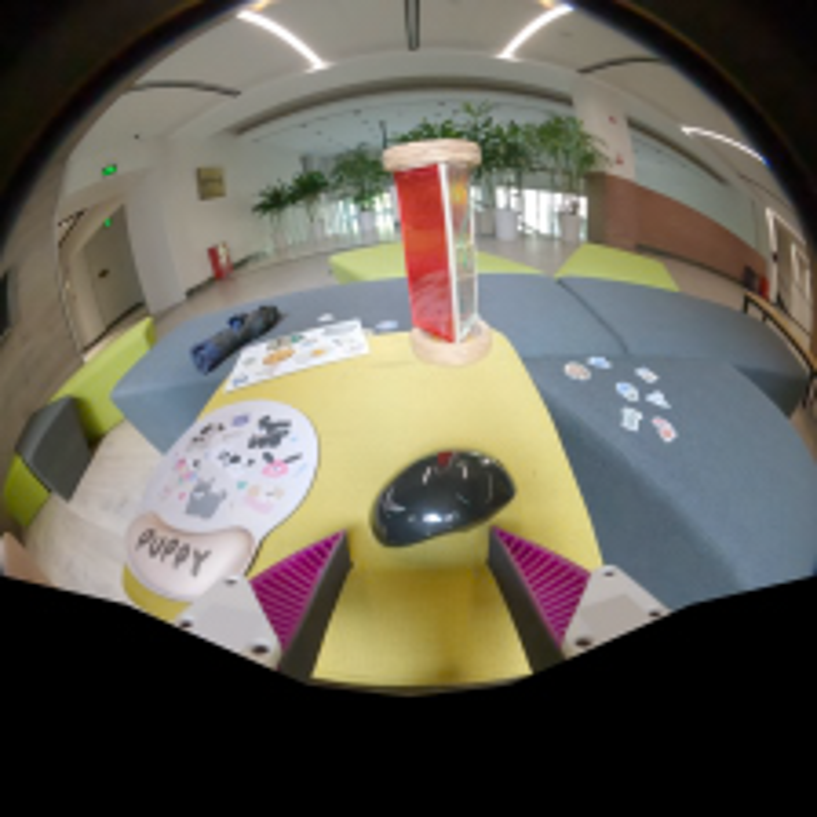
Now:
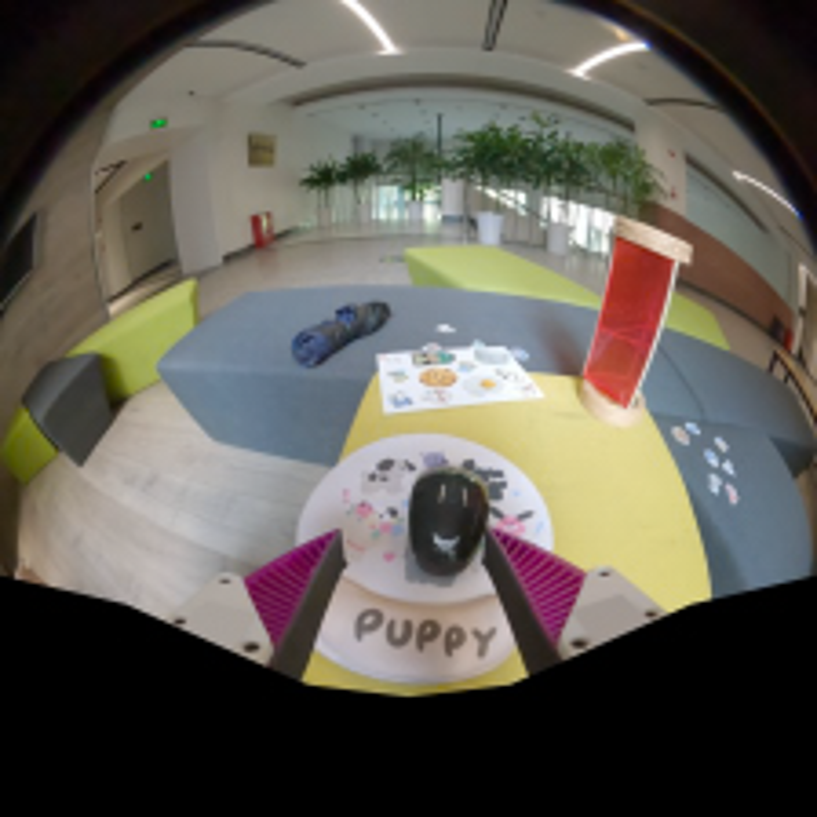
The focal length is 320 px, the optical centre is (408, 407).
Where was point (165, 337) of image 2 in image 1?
[127, 374]
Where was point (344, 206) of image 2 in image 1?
[298, 226]
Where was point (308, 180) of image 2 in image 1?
[260, 206]
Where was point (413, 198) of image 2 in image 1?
[363, 208]
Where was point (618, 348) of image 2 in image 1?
[425, 281]
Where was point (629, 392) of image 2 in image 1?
[449, 324]
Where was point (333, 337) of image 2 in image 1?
[223, 343]
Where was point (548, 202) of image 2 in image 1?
[494, 190]
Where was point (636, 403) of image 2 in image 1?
[470, 335]
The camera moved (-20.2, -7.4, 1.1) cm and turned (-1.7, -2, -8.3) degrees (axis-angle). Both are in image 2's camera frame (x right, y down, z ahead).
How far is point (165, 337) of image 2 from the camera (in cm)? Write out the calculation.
Same point in image 1: (127, 374)
Lens distortion: too large to triangulate
Estimated depth ≈ 113.6 cm
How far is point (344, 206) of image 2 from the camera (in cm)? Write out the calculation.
Same point in image 1: (298, 226)
Lens distortion: too large to triangulate
Estimated depth ≈ 524.3 cm
